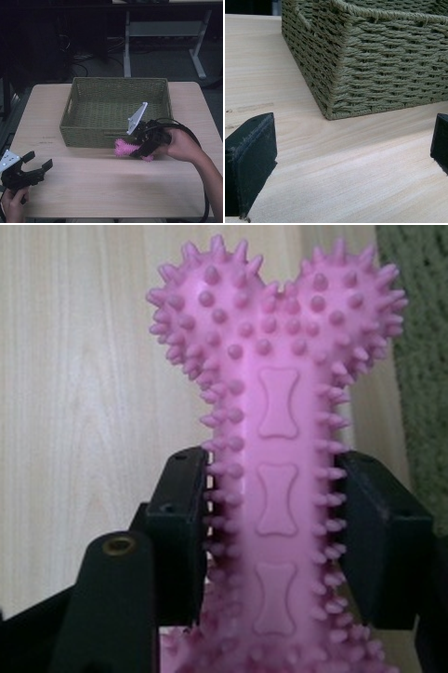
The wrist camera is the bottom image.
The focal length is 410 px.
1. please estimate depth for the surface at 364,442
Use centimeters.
Around 21 cm.
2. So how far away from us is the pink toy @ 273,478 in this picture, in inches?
Around 3 in.
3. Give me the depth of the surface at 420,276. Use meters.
Around 0.18 m.
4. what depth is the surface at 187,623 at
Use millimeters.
Around 72 mm.
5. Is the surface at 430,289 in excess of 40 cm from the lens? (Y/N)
N.
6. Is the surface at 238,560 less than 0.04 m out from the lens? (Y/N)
N.
